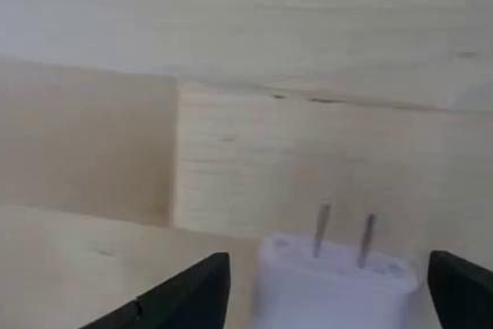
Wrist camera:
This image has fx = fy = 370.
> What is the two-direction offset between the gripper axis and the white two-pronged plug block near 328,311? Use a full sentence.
Aligning the claw with the white two-pronged plug block near 328,311 in the gripper's own frame takes 2 millimetres left and 9 millimetres down.
